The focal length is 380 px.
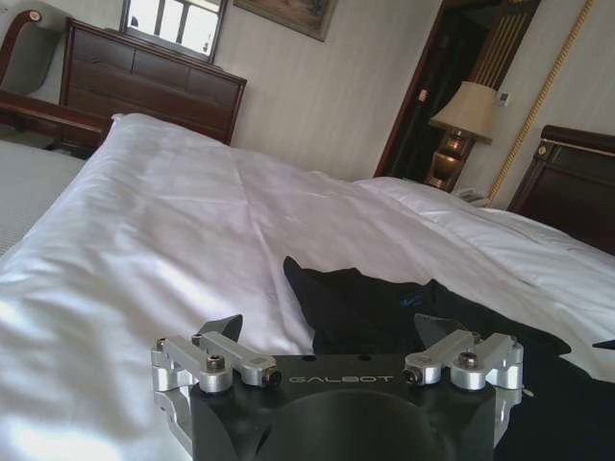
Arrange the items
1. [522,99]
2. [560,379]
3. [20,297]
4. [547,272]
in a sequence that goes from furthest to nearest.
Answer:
[522,99] > [547,272] > [560,379] > [20,297]

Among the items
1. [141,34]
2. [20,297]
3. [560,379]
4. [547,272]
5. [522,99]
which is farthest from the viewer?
[141,34]

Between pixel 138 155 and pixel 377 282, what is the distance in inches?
25.72

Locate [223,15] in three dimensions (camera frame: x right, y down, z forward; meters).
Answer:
(-0.668, -1.717, 2.929)

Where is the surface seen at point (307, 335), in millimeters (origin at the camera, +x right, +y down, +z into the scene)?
(-3, 113, 433)

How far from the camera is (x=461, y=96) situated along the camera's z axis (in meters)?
2.404

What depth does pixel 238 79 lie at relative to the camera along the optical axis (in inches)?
107.34

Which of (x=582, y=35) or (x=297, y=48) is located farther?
(x=297, y=48)

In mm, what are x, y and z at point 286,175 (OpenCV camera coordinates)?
(-71, -192, 1195)

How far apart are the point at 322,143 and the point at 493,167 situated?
1601 mm

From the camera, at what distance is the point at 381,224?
102.6 centimetres

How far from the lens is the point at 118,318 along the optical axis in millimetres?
355

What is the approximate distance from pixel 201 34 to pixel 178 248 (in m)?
2.953

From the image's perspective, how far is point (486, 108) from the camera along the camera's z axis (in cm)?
236.3

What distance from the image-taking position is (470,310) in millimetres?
673

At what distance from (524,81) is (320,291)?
2588 mm

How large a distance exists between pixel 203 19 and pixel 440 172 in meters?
2.122

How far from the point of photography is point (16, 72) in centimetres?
223.9

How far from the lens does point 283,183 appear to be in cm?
107.5

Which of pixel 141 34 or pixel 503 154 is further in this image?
pixel 141 34

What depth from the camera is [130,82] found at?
2533 mm

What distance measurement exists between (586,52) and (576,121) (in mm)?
393

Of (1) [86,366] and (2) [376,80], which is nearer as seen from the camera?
(1) [86,366]
